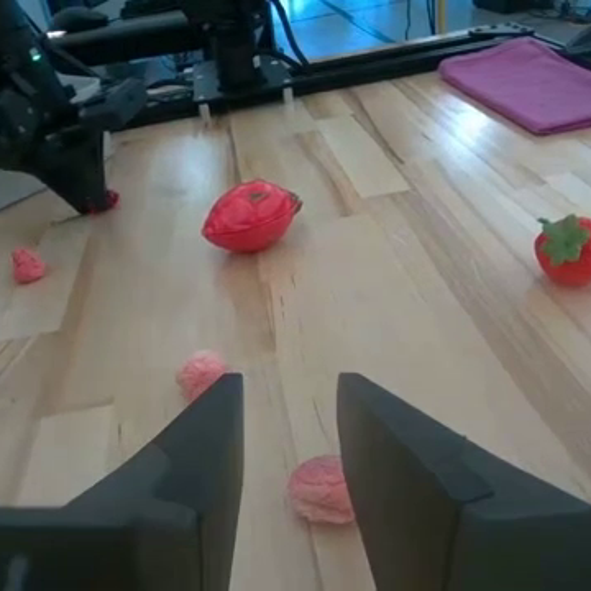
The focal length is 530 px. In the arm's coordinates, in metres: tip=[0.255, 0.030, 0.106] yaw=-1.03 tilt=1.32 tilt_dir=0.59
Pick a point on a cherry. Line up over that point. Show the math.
Cherry: at (112, 199)
Going straight down, the gripper lands: below the image
Gap right in the image ~ -0.167 m
Gap up in the image ~ 0.391 m
Image right, in the arm's axes = (cos(yaw), sin(yaw)) = (cos(-1.03), sin(-1.03)) = (0.515, -0.857)
Image up, in the arm's axes = (-sin(yaw), cos(yaw)) = (0.857, 0.515)
Move = gap right * image right + gap up * image up = -0.167 * (0.515, -0.857) + 0.391 * (0.857, 0.515) = (0.249, 0.344) m
Goal = tip + move = (0.255, 0.030) + (0.249, 0.344) = (0.504, 0.374) m
Distance to move = sqrt(0.249**2 + 0.344**2) = 0.425 m
Lined up already (within 0.02 m)? 0.425 >= 0.02, so no
